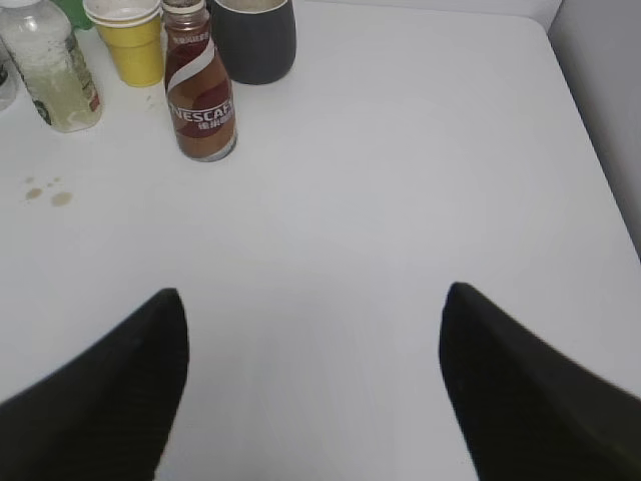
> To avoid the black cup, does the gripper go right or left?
right
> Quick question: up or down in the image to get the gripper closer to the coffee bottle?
up
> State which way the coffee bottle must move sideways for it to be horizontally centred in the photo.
right
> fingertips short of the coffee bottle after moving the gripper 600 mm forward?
nope
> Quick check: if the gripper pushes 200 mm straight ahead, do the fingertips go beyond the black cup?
nope
